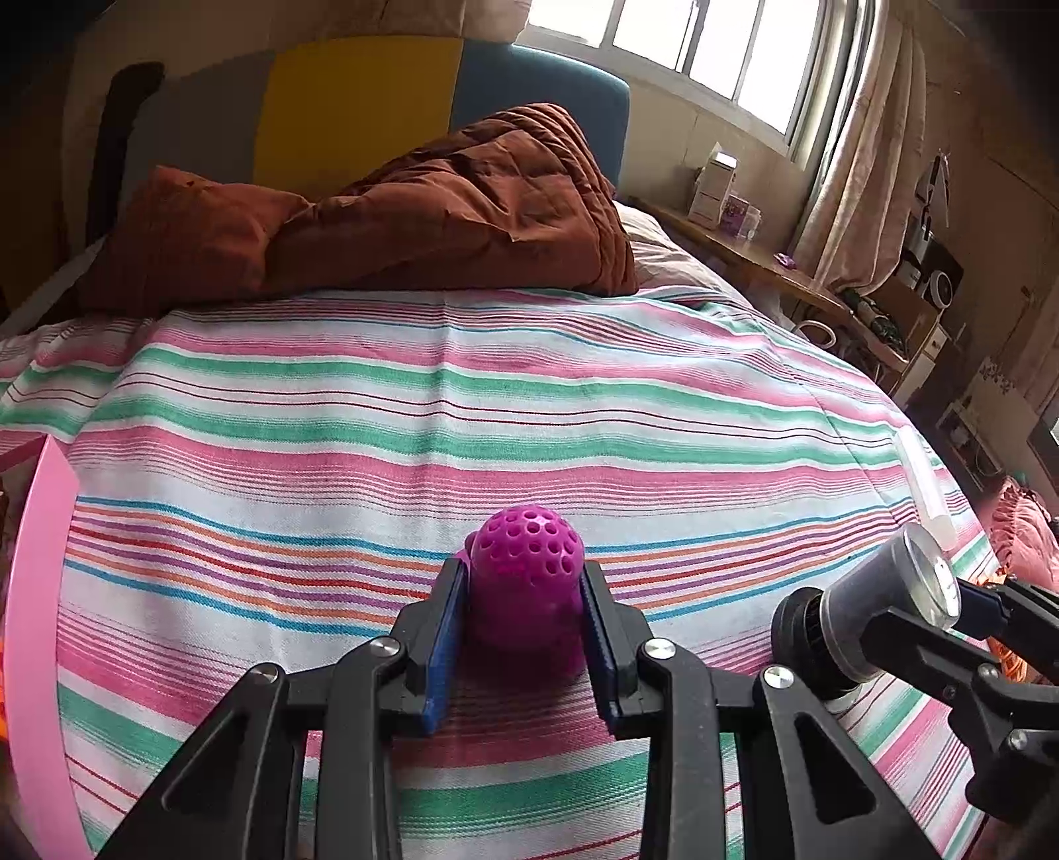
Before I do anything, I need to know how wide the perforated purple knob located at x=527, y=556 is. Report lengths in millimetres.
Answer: 28mm
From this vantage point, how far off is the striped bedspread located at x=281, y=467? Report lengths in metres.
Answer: 0.139m
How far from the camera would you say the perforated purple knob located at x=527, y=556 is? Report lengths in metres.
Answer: 0.094m
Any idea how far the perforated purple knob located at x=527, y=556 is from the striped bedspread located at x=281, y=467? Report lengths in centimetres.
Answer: 10.6cm
